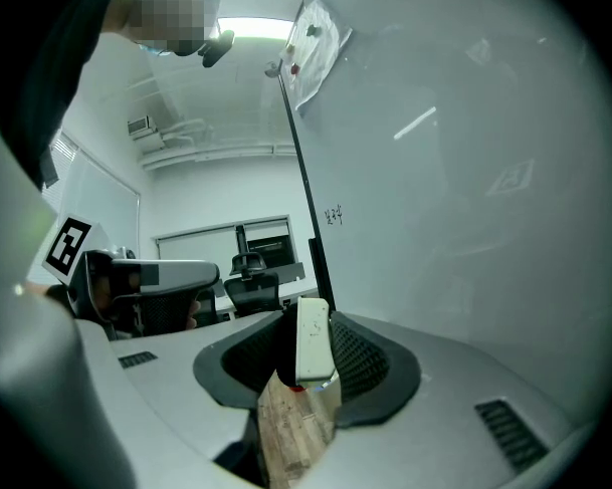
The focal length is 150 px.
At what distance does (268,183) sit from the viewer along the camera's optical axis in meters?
2.337

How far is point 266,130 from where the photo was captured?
6.720 feet

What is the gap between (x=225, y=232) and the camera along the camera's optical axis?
2179 millimetres

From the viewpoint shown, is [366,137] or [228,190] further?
[228,190]

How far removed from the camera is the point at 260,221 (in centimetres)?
230.7

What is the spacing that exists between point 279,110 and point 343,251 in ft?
8.801

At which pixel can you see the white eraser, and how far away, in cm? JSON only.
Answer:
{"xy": [314, 333], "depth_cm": 9.3}

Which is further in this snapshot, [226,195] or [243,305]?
[226,195]

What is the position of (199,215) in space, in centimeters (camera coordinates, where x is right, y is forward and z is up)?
(-162.4, 203.6, 44.0)

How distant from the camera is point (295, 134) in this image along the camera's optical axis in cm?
30.1

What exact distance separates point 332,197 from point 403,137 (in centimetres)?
13.4

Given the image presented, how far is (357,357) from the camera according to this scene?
0.220ft

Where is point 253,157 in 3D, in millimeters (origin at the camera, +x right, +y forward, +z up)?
(-878, 2273, 1460)

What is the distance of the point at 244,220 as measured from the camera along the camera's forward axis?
7.290 ft

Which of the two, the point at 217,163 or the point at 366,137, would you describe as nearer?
the point at 366,137

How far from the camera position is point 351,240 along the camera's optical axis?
0.680 ft

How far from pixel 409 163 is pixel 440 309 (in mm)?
132

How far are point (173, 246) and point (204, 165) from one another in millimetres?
1384
